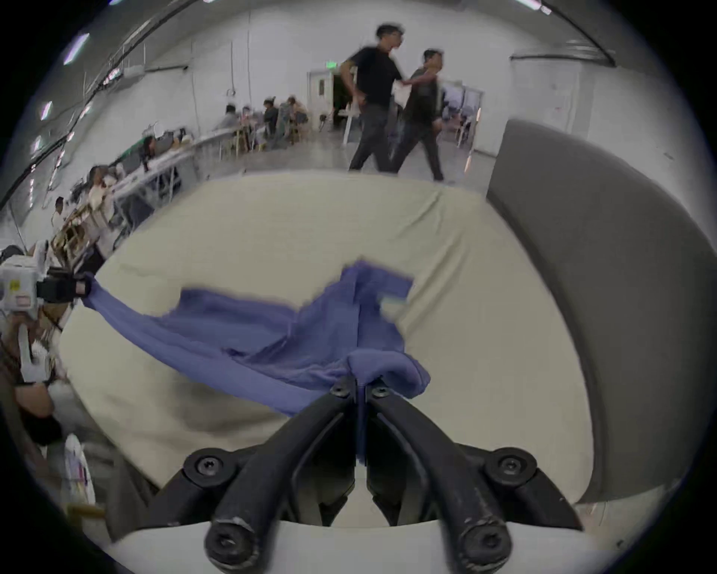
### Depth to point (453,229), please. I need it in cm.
72.0 cm.

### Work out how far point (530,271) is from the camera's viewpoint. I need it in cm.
58.4 cm.

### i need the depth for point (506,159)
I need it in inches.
30.0 in.

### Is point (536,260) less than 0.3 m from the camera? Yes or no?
No.

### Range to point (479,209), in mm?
881 mm.

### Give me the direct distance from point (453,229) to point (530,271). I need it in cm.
32.7 cm.

